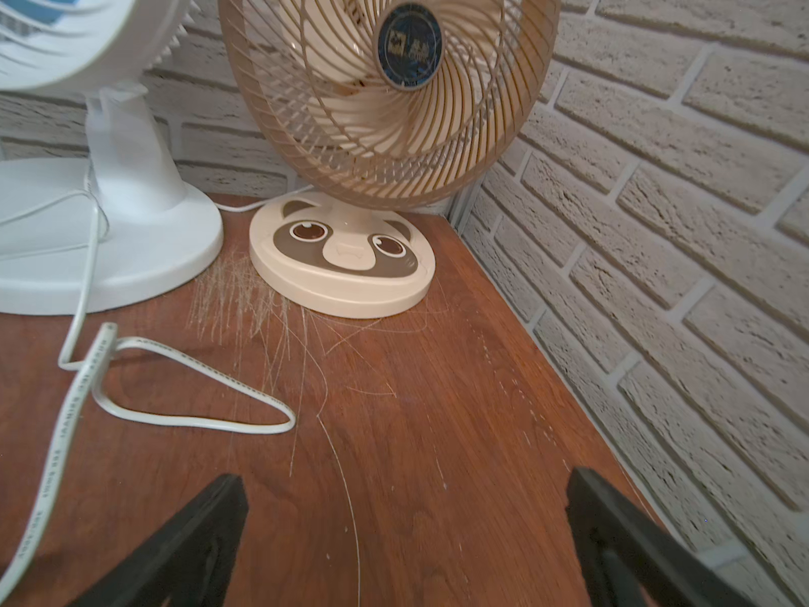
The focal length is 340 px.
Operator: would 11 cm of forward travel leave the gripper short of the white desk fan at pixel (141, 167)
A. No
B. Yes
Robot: B
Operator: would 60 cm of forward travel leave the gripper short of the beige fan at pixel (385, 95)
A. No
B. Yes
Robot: A
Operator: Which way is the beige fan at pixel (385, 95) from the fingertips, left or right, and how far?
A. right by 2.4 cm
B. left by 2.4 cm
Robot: B
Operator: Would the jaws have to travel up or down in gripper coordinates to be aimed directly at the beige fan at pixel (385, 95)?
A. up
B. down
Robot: A
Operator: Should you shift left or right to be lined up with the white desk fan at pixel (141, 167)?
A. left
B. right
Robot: A
